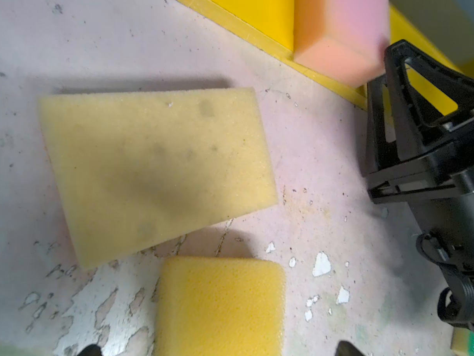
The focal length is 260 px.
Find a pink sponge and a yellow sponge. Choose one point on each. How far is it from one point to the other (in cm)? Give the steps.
Pink sponge: at (341, 26), depth ≈ 17.4 cm
Yellow sponge: at (219, 321), depth ≈ 13.4 cm
Difference in the image plane ≈ 18.5 cm
Depth difference = 17.4 - 13.4 = 4.0 cm
Distance = √(difference in the image plane² + depth difference²) = √(18.5² + 4.0²) = 18.9 cm
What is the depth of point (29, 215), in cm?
12.1
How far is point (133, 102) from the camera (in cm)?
12.5
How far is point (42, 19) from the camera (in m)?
0.13
